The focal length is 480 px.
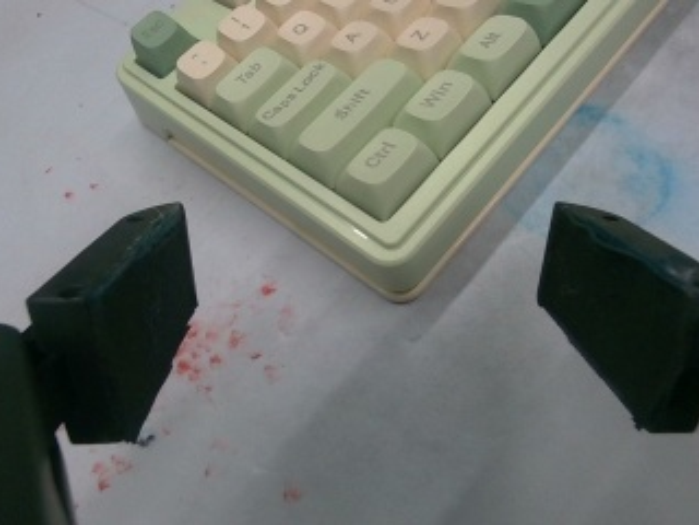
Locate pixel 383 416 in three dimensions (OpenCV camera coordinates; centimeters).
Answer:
(0.9, 3.9, 11.9)

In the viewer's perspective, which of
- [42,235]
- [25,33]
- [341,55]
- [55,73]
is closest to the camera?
[341,55]

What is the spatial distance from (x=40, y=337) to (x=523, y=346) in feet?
0.334

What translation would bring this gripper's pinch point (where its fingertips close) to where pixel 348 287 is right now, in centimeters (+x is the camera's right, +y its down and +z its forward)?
(-0.4, 1.2, 3.2)

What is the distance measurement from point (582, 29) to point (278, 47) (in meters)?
0.091

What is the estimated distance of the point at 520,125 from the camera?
0.125 metres

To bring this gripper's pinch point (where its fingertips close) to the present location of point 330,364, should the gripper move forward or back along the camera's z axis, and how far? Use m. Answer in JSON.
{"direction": "forward", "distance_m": 0.022}

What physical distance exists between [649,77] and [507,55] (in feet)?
0.171

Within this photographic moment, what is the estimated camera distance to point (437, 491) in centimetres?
10.8

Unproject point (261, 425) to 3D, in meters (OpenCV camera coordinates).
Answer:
(-0.024, 0.044, 0.126)

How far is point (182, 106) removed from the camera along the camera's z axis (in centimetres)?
15.6

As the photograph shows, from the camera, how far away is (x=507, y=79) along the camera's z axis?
0.130 m

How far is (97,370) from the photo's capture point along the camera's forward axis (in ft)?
0.227

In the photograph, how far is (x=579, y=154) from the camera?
13.9 cm

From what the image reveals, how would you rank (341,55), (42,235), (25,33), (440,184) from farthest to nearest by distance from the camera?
(25,33)
(42,235)
(341,55)
(440,184)

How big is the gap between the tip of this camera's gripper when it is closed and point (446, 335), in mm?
37

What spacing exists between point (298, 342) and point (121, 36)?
207 mm

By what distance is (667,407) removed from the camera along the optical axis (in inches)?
2.88

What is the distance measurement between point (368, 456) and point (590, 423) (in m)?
0.052

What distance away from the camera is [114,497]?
12.8cm

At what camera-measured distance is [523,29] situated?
12.9 cm

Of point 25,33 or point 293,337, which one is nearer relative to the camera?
point 293,337

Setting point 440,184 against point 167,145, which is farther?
point 167,145

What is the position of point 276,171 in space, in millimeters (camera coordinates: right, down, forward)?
(-21, -26, 136)

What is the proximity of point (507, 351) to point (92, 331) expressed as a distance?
0.305ft

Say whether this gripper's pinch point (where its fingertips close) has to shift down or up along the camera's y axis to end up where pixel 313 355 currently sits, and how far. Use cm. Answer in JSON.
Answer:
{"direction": "down", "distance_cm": 3.0}

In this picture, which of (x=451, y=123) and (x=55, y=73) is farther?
(x=55, y=73)
